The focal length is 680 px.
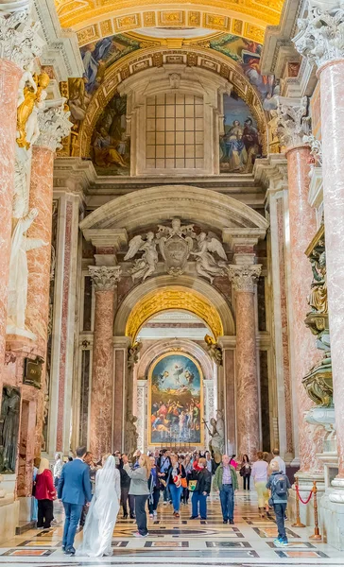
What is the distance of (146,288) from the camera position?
20547 mm

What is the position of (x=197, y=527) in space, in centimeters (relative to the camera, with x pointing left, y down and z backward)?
(-39, 367, -1021)

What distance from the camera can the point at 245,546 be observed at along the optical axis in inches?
319

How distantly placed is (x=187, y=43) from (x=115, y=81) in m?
2.42

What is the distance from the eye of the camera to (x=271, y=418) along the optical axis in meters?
18.8

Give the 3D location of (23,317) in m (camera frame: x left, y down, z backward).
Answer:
(2.20, 0.51, -10.02)

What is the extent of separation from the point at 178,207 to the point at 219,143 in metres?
2.58

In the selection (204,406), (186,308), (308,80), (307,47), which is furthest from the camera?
(204,406)

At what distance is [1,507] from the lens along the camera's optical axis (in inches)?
333

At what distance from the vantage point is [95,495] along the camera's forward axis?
7801 mm

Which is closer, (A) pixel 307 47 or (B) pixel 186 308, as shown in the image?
(A) pixel 307 47

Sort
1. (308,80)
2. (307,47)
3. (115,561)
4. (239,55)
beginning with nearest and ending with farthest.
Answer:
(115,561)
(307,47)
(308,80)
(239,55)

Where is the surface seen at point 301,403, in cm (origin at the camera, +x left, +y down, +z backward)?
(-212, 197, -1118)

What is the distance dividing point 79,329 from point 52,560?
42.4 ft

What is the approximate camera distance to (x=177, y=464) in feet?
40.6

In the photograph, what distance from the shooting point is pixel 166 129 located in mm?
21062

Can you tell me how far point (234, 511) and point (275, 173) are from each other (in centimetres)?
932

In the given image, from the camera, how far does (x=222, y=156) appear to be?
67.8 ft

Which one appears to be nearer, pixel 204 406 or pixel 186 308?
pixel 186 308

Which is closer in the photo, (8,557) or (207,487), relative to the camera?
(8,557)

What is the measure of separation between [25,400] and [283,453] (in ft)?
26.6

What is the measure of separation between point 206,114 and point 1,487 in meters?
14.8

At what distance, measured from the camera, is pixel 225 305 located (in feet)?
66.4
